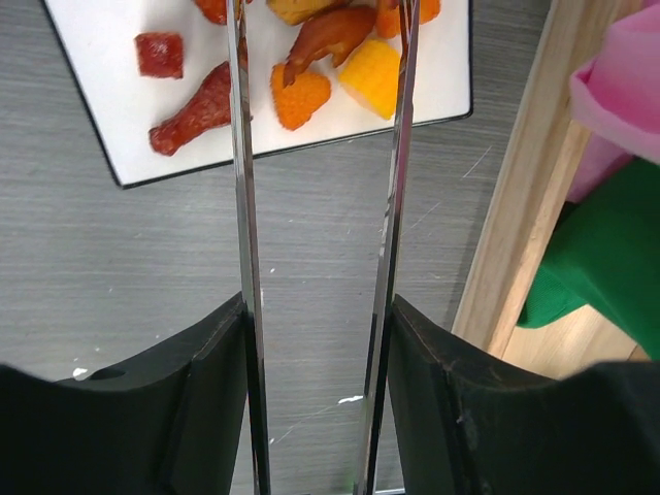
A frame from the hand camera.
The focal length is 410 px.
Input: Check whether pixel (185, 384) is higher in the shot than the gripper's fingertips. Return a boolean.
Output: False
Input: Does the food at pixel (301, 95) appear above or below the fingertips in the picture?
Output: Above
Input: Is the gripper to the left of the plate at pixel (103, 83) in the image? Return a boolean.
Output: False
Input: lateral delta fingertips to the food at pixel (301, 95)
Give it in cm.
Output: 1.0 cm left
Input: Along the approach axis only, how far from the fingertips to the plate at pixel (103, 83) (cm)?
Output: 11.5 cm
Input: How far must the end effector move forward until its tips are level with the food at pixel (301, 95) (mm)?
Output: 122 mm
